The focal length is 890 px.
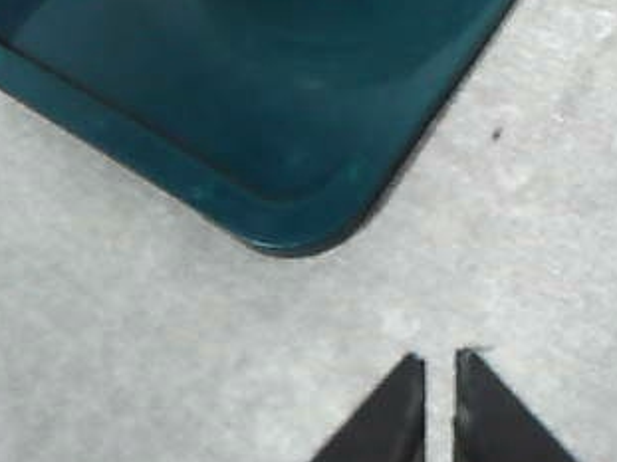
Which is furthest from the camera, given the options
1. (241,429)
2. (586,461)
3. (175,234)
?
(175,234)

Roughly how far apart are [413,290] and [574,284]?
0.139 feet

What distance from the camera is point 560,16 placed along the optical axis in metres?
0.25

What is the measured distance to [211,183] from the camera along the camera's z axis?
256mm

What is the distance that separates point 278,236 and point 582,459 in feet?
0.32

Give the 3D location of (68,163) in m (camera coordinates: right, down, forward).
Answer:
(-0.069, -0.020, 0.276)

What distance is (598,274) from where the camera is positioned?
22.7 cm

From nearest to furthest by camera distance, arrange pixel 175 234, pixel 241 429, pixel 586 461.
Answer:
1. pixel 586 461
2. pixel 241 429
3. pixel 175 234

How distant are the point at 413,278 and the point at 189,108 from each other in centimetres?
8.5

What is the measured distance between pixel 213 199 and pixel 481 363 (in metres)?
0.14

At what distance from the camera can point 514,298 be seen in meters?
0.23

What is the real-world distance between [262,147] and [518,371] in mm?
95

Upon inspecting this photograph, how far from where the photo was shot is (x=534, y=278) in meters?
0.23

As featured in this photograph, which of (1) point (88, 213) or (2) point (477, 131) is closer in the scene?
(2) point (477, 131)

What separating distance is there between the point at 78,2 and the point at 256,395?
13.8 cm

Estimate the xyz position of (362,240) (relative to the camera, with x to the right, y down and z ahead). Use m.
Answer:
(0.015, 0.003, 0.246)

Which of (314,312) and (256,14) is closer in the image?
(314,312)

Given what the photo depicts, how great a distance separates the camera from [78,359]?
25.5 centimetres

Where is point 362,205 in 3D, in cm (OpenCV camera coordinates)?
(1.4, -0.7, 24.1)

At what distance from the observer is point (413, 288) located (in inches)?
9.37

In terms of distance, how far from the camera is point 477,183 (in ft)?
0.80

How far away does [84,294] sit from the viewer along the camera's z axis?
26.1 cm
